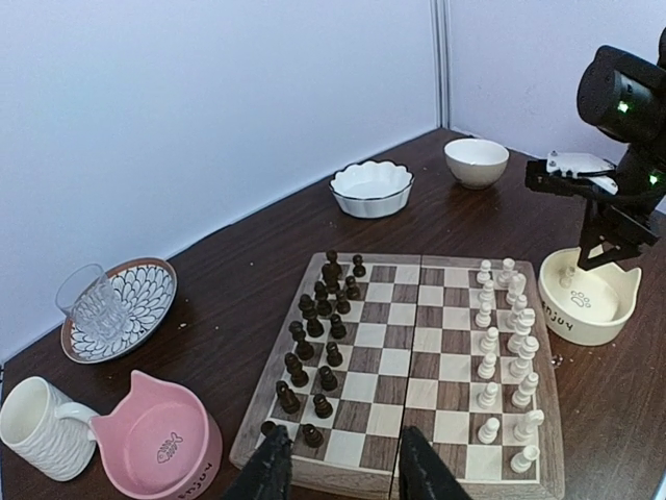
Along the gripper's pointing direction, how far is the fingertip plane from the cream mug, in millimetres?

~89 millimeters

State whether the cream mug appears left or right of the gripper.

Left

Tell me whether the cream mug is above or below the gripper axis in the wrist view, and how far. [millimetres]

Down by 178 millimeters

